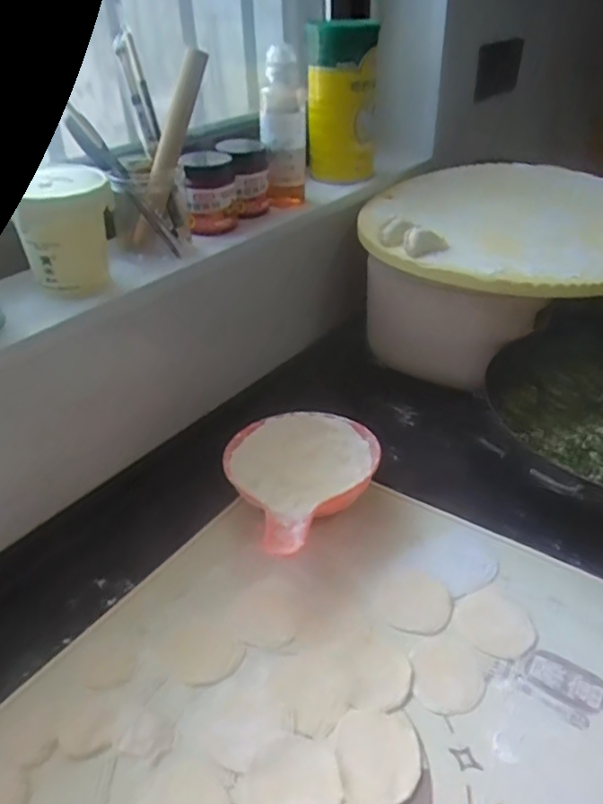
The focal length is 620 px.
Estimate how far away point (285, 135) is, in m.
0.816
